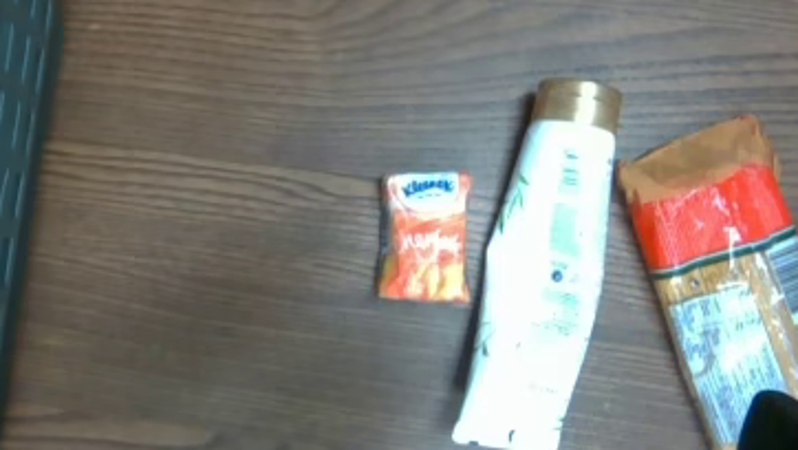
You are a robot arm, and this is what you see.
Operator: need width of the white tube at 545,265
[a] 0.7 in
[b] 1.4 in
[c] 2.5 in
[d] 0.4 in
Robot: [c] 2.5 in
Operator: How far does the white tube at 545,265 extend at its longest?
[a] 21.9 in
[b] 35.7 in
[c] 8.2 in
[d] 13.4 in
Robot: [c] 8.2 in
Operator: Find the depth of the gold cap at 574,100.
[a] 26.1 in
[b] 16.0 in
Robot: [b] 16.0 in
Operator: Tell me how far it is between the gold cap at 574,100 and the white tube at 545,265.
[a] 3.8 in
[b] 1.8 in
Robot: [a] 3.8 in
